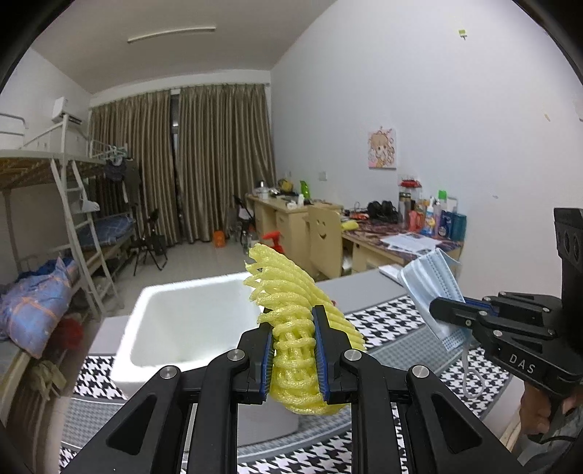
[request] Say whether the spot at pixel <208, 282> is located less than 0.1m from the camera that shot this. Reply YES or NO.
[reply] NO
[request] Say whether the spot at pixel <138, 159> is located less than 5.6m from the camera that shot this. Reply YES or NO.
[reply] YES
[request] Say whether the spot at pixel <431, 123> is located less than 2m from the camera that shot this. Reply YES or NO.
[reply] YES
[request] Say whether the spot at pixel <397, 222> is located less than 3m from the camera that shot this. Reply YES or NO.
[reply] YES
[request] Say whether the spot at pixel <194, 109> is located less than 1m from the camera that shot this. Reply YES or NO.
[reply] NO
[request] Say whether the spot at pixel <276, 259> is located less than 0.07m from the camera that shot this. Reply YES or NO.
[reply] NO
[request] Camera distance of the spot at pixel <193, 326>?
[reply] 0.296m
